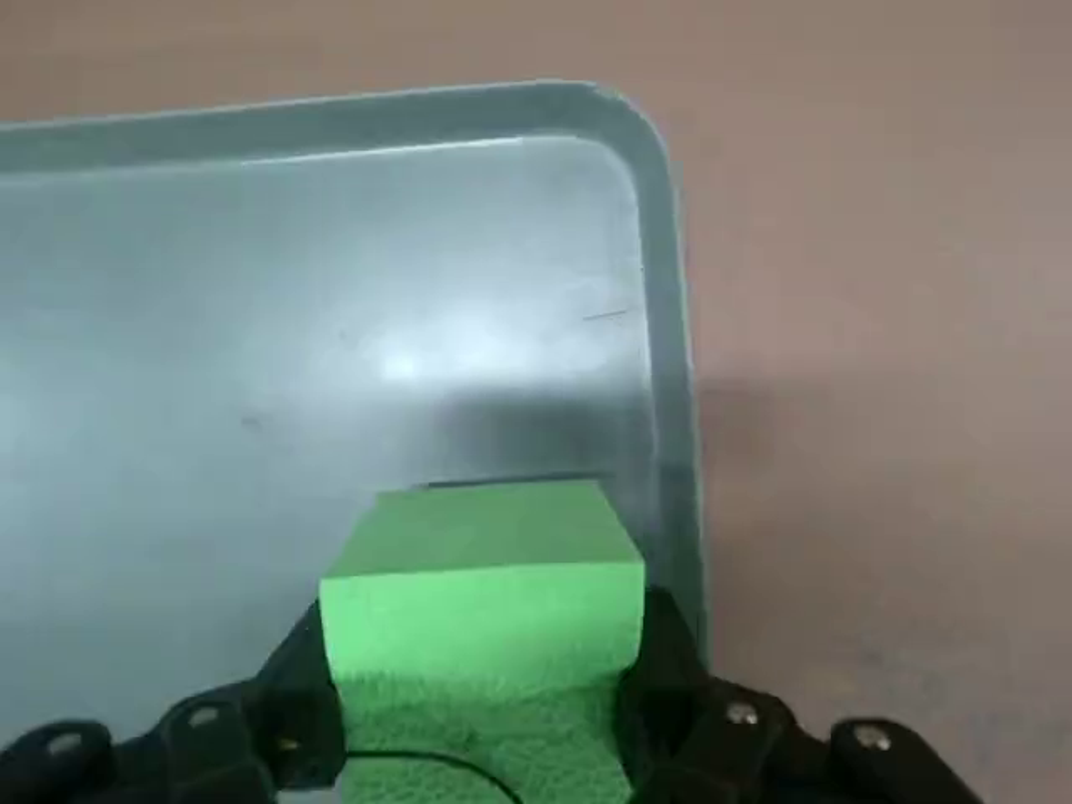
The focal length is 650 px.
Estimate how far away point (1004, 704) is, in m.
0.208
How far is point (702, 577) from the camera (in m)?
0.197
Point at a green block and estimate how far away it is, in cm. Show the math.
Location: (481, 607)
Endpoints: (325, 642), (637, 642)
Size in the image = 637 - 325 = 312 px
Actual size ~ 5.3 cm
Distance = focal length * actual size / size in the image = 650 * 5.3 / 312 = 11.0 cm
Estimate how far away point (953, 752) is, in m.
0.209
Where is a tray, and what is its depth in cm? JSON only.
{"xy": [280, 314], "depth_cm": 20.5}
